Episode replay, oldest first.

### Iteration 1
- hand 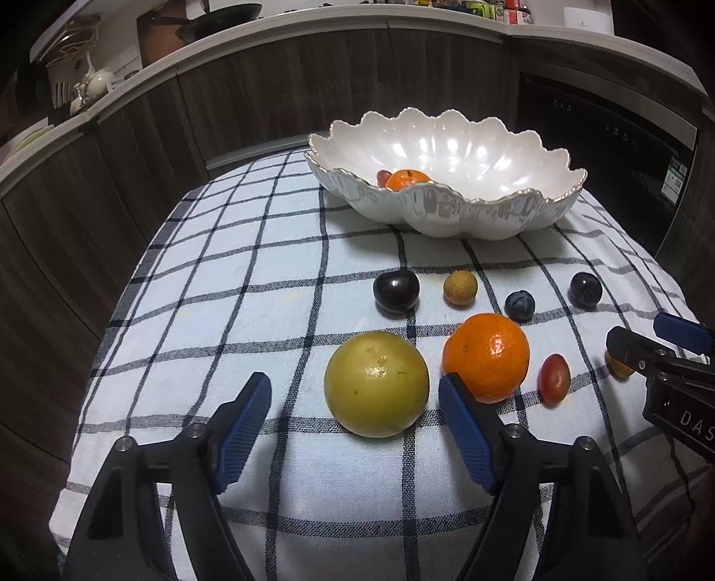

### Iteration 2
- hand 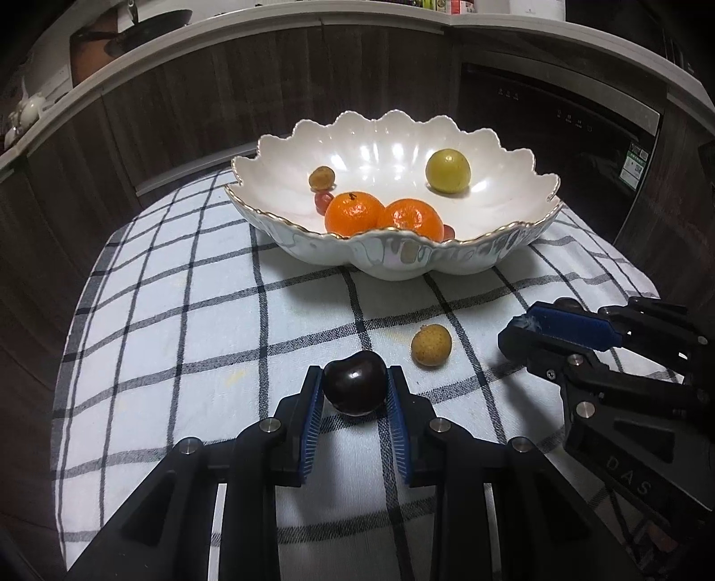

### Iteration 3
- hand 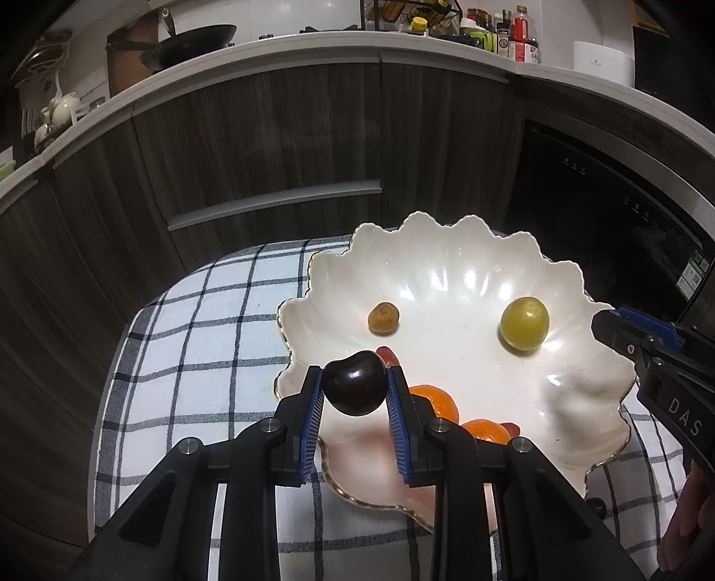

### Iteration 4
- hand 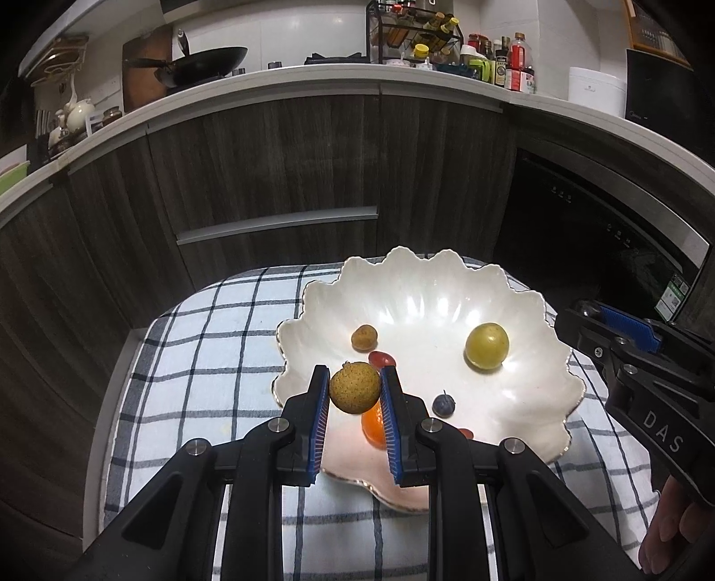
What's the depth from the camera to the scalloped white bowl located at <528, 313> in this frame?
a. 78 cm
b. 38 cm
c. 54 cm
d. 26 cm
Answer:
d. 26 cm
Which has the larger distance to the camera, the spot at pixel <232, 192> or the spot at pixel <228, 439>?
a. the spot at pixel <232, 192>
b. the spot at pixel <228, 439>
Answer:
a. the spot at pixel <232, 192>
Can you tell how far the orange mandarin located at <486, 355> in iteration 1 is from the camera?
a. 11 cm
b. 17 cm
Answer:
a. 11 cm
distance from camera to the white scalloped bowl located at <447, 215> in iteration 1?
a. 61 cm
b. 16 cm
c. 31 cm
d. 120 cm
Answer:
b. 16 cm
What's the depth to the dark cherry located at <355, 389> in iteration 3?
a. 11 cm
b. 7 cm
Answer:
a. 11 cm
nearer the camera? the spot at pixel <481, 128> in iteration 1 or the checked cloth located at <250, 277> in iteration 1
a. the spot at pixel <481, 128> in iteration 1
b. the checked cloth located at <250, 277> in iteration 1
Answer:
b. the checked cloth located at <250, 277> in iteration 1
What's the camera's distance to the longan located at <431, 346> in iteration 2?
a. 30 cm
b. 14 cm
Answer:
b. 14 cm
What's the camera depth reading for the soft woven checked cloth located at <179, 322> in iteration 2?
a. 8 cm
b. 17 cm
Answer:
b. 17 cm
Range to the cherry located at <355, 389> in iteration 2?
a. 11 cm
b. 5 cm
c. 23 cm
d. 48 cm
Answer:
a. 11 cm
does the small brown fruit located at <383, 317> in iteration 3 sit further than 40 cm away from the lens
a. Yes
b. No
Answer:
b. No
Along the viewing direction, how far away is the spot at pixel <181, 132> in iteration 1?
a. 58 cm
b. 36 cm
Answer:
a. 58 cm
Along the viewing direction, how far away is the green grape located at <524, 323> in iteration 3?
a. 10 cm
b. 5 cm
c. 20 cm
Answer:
c. 20 cm
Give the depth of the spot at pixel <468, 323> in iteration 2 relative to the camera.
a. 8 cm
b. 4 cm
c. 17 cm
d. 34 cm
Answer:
c. 17 cm
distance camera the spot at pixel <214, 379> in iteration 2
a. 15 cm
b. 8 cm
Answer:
a. 15 cm
